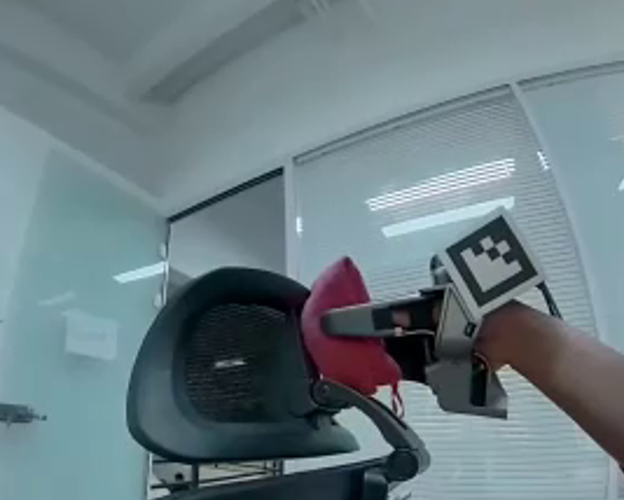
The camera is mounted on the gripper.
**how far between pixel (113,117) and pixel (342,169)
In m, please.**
1.63

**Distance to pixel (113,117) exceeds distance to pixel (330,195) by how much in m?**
0.45

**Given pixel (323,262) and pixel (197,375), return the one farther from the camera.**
pixel (323,262)

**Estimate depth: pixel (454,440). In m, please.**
1.12

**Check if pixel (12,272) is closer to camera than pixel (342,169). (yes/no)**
Yes

